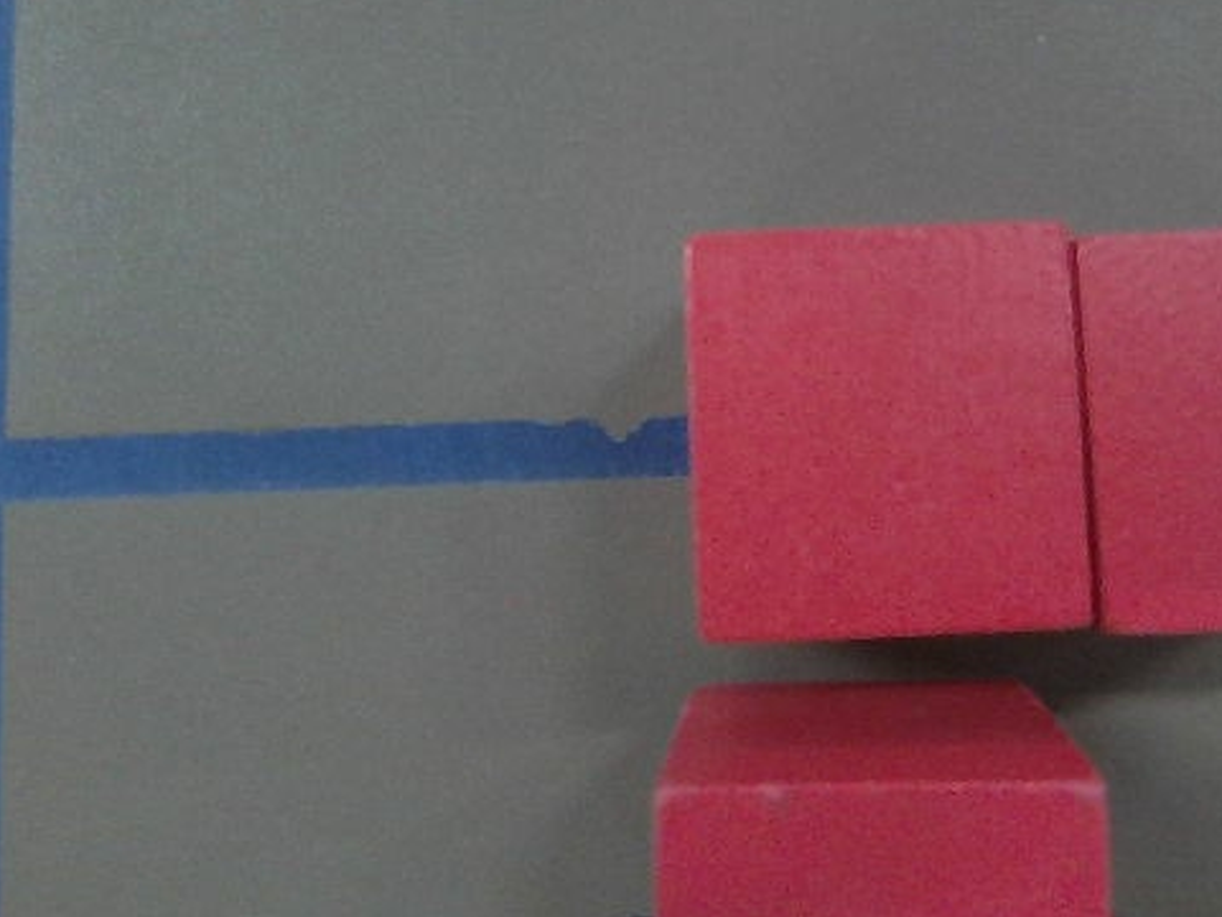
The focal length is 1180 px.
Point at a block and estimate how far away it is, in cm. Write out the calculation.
Position in the image: (831, 813)
Endpoints: (658, 812), (1106, 812)
Span in the image = 1106 - 658 = 448 px
Real span ~ 5.0 cm
Depth = focal length * real span / span in the image = 1180 * 5.0 / 448 = 13.2 cm
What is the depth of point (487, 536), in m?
0.19
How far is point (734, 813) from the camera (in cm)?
13.1
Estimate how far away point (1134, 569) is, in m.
0.14
